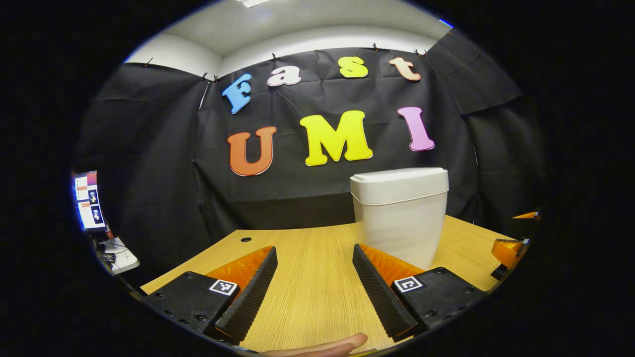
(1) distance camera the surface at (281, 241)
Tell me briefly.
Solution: Somewhere near 56.8 cm.
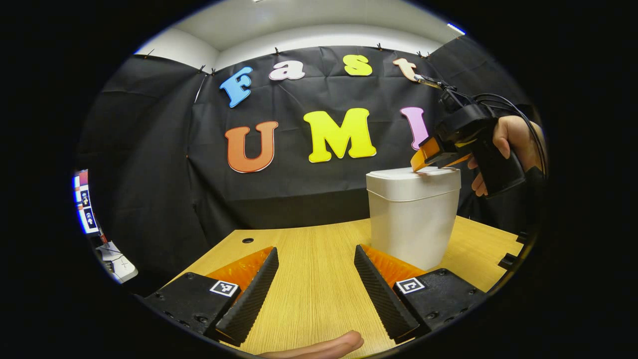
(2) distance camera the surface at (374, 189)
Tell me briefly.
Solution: Somewhere near 33.3 cm.
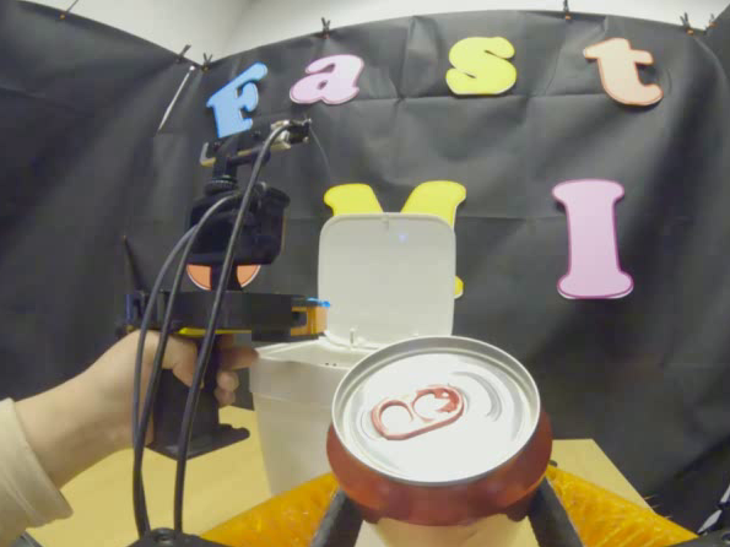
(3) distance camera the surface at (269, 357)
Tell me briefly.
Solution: Somewhere near 37.6 cm.
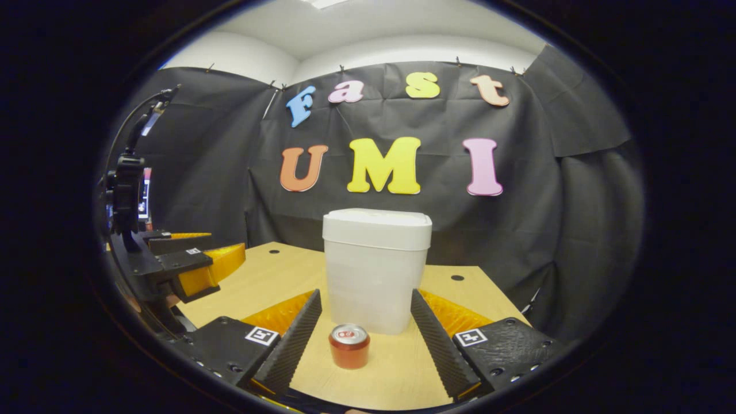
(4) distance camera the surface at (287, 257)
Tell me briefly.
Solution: Somewhere near 77.4 cm.
